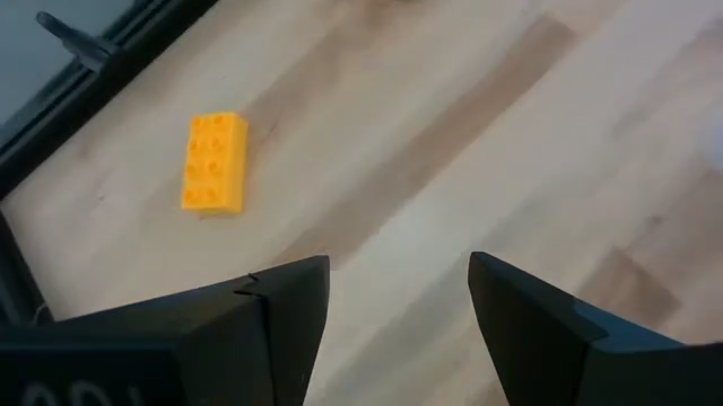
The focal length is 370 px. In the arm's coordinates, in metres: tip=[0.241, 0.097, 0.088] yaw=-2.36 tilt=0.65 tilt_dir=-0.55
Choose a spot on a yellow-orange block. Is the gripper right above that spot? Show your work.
Yellow-orange block: at (215, 169)
Where the gripper would land: (417, 289)
Offset right in the picture: about -0.128 m
Offset up in the picture: about 0.078 m
Picture right, in the arm's axes = (cos(yaw), sin(yaw)) = (cos(-2.36), sin(-2.36)) = (-0.710, -0.704)
Picture up, in the arm's axes = (-sin(yaw), cos(yaw)) = (0.704, -0.710)
Move = offset right * picture right + offset up * picture up = -0.128 * (-0.710, -0.704) + 0.078 * (0.704, -0.710) = (0.146, 0.035) m
Target = tip + move = (0.241, 0.097) + (0.146, 0.035) = (0.387, 0.132) m
Distance to move = sqrt(0.146^2 + 0.035^2) = 0.150 m
Lined up (within 0.02 m)? 0.150 >= 0.02, so no
